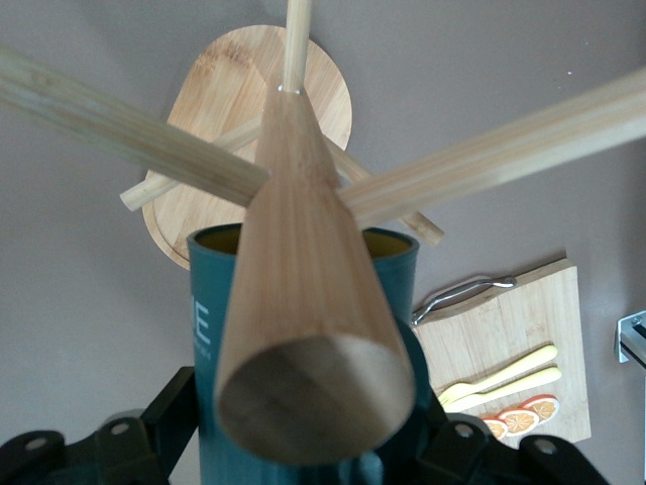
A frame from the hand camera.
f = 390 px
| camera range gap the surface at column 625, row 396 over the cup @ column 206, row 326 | 0.43m |
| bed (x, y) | not visible |
